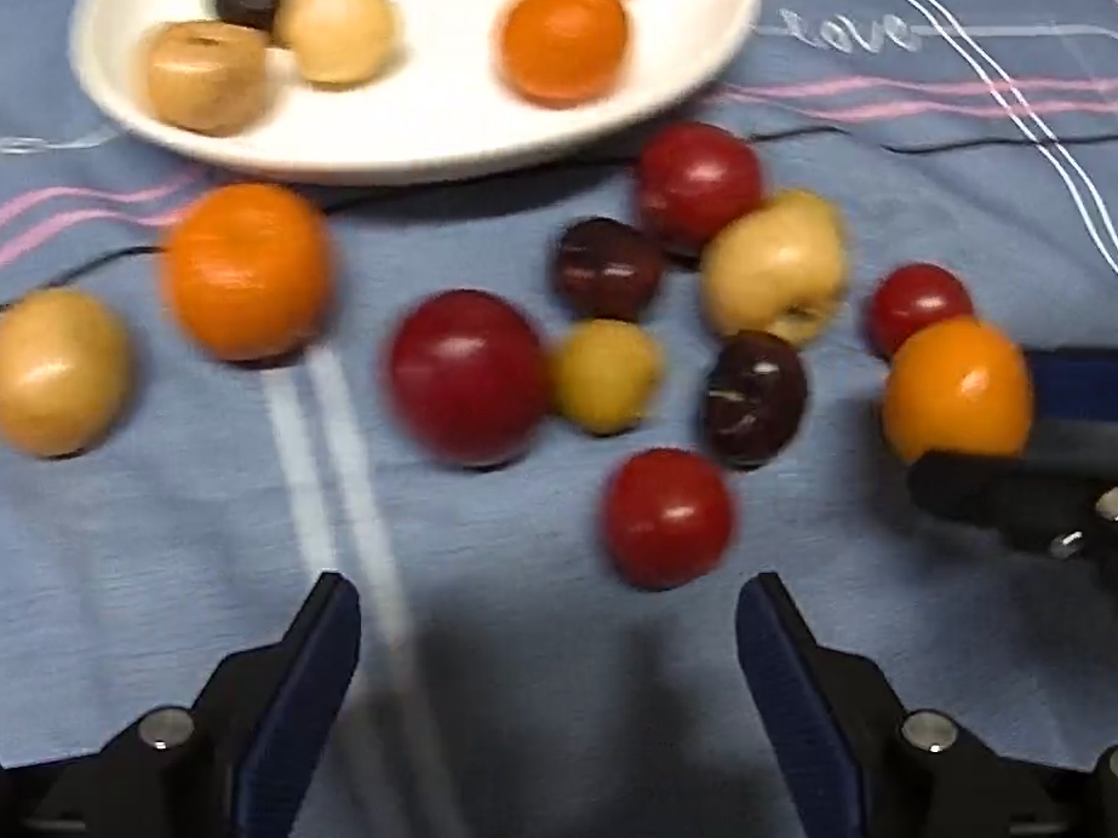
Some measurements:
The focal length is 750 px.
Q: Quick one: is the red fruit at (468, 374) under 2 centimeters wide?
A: no
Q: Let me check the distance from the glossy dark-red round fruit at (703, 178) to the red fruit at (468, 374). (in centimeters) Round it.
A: approximately 9 centimeters
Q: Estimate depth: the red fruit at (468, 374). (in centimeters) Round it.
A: approximately 16 centimeters
